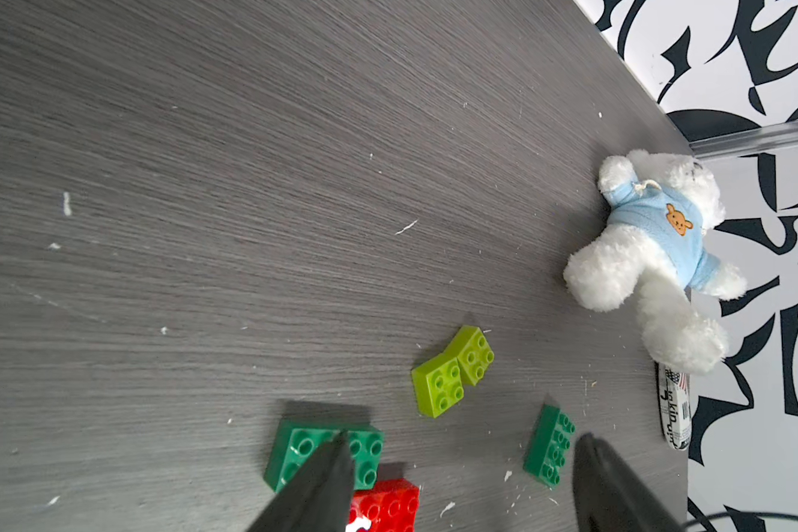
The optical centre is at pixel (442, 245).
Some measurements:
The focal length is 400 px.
[request] Roughly where is the teddy bear relative to the camera, in cm? Use x right, y down, z forward for the axes and give x, y, z.
[reply] (22.1, 1.8, 46.5)
